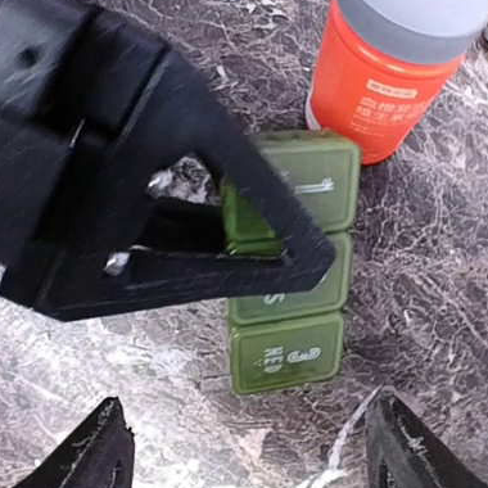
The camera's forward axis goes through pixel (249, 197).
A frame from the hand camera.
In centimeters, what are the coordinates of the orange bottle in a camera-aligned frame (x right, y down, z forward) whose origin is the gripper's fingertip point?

(4.7, -10.8, 2.2)

